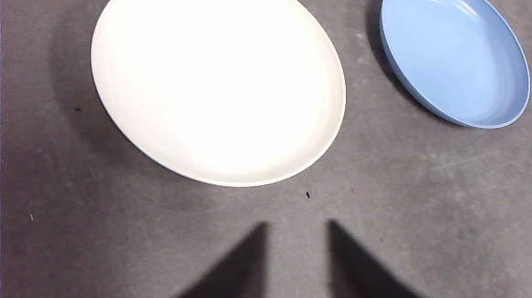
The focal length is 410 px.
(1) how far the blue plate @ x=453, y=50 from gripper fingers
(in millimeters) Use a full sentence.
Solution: Distance from the claw tips to the blue plate @ x=453, y=50 is estimated at 422mm.
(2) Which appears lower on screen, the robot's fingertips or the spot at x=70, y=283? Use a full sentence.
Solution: In the picture, the spot at x=70, y=283 appears lower than the robot's fingertips.
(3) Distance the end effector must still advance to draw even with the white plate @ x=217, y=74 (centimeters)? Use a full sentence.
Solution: The white plate @ x=217, y=74 lies ahead of the gripper tips, along the gripper axis, by 24cm.
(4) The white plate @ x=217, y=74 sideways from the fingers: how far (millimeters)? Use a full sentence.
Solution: The sideways correction needed to align the end effector with the white plate @ x=217, y=74 is 69mm to the left.
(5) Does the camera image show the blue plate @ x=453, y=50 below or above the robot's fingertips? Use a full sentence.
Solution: The blue plate @ x=453, y=50 appears above the robot's fingertips in the camera image.
